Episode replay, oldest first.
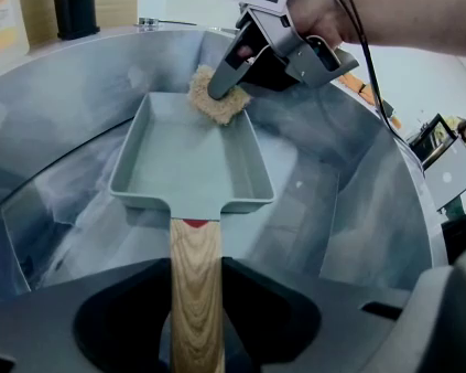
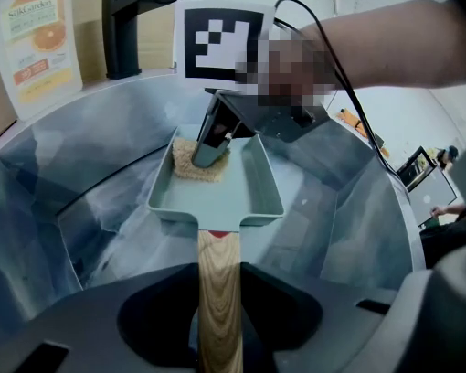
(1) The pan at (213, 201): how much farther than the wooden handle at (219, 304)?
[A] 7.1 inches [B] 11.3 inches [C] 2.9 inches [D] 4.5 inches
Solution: [D]
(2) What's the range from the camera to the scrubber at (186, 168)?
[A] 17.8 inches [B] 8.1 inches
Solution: [B]
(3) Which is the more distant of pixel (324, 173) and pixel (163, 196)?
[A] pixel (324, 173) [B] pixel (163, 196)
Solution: [A]
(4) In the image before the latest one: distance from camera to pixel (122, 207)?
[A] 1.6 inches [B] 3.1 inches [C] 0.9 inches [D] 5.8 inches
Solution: [D]
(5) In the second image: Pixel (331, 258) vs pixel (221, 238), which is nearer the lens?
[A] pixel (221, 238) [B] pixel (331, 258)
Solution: [A]
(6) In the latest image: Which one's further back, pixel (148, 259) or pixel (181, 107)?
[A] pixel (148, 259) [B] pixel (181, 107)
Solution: [B]
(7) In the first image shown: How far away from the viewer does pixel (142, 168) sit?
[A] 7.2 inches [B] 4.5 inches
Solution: [A]
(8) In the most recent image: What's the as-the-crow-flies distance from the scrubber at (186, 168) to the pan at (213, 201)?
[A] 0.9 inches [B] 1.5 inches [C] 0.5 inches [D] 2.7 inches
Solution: [D]
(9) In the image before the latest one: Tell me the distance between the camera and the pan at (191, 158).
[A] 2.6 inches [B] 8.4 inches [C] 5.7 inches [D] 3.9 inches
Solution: [B]
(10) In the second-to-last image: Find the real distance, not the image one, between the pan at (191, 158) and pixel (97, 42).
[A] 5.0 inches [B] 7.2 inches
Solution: [B]
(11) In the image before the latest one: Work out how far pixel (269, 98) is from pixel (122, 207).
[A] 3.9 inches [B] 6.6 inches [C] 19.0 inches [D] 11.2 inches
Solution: [D]
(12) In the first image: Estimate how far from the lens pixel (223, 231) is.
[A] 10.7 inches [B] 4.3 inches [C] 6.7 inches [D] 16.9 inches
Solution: [C]
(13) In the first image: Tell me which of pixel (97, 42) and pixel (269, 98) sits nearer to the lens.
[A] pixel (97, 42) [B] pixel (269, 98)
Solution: [A]
